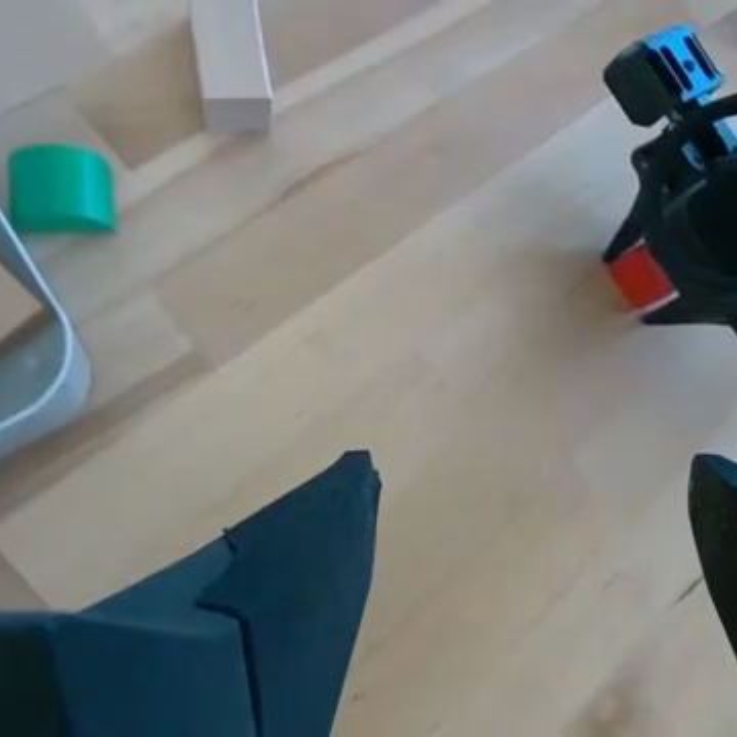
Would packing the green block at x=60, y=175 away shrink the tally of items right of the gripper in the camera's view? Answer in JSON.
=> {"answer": "no"}
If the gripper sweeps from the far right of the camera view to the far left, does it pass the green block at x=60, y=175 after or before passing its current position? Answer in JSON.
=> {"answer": "after"}
